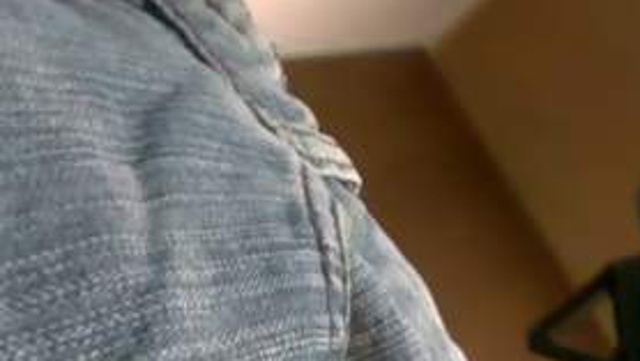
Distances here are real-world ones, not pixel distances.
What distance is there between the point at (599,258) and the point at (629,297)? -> Estimated: 55.8 centimetres.
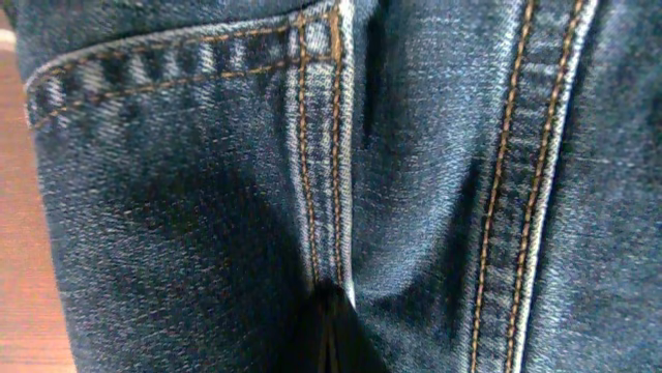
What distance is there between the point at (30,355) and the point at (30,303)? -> Estimated: 4.2 centimetres.
